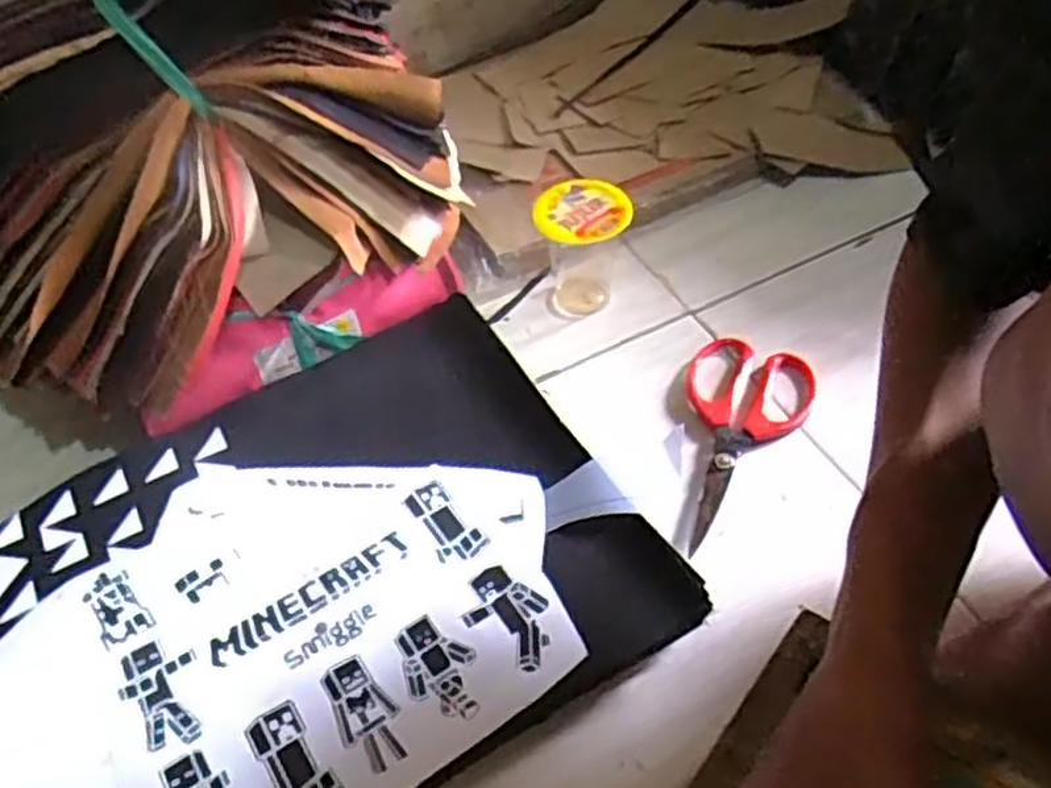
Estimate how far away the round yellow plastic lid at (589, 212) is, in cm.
65.2
